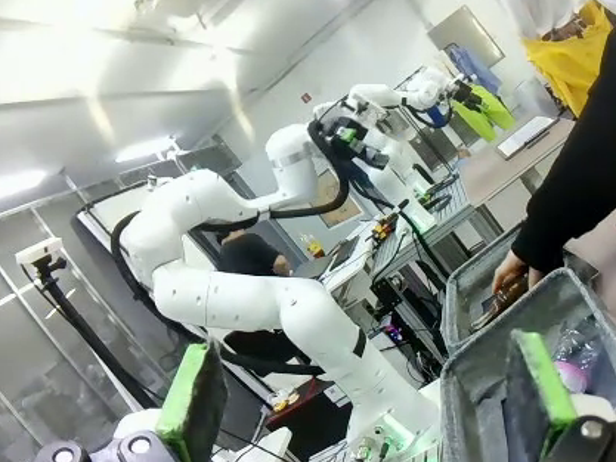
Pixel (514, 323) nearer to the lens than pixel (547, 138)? Yep.
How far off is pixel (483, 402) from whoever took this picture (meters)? Roughly 0.68 m.
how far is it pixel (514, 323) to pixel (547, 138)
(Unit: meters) Roughly 2.02 m.
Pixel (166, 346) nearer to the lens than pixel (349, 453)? Nope.
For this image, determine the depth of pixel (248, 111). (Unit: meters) 5.62 m from the camera.
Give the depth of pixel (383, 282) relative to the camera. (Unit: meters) It's roughly 2.54 m from the lens.
